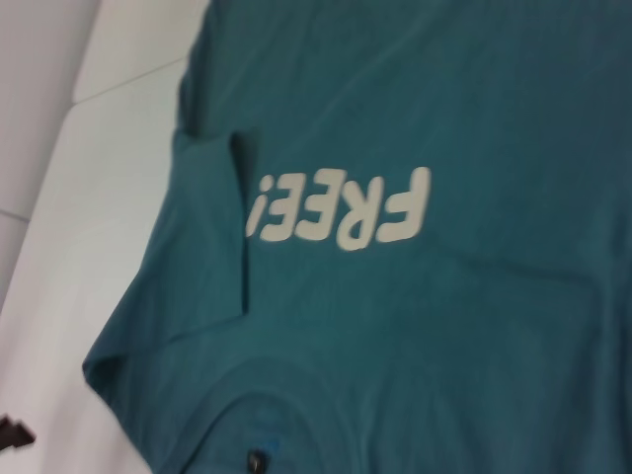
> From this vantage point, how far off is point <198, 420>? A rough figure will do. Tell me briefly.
Approximately 458 millimeters.
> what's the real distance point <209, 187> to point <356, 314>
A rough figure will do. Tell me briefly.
About 223 millimeters, straight-line.
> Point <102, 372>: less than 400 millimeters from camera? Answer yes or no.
no
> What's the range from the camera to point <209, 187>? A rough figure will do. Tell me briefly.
538 millimeters, roughly.
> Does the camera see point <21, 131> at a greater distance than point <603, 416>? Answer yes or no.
yes
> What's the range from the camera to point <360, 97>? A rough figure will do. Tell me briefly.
It's about 436 millimeters away.
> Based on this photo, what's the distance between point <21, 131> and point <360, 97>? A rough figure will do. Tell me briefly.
Around 633 millimeters, point to point.
